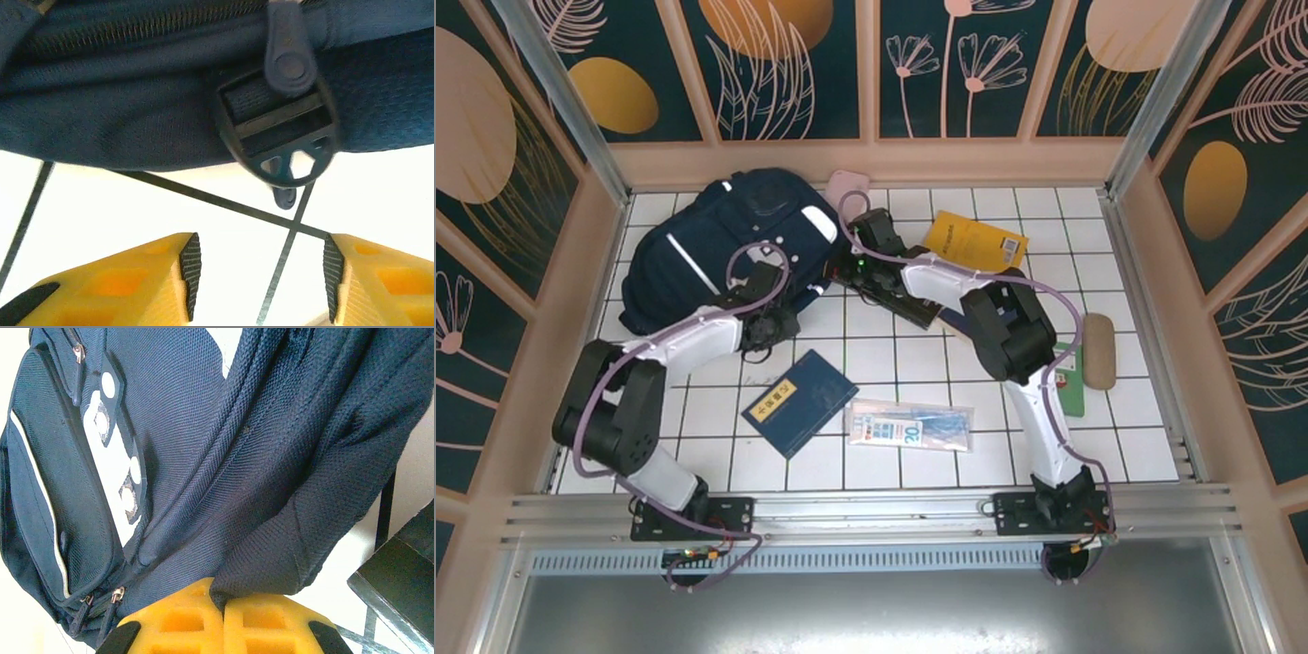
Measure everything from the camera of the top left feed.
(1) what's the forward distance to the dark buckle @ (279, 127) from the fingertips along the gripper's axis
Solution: 12 mm.
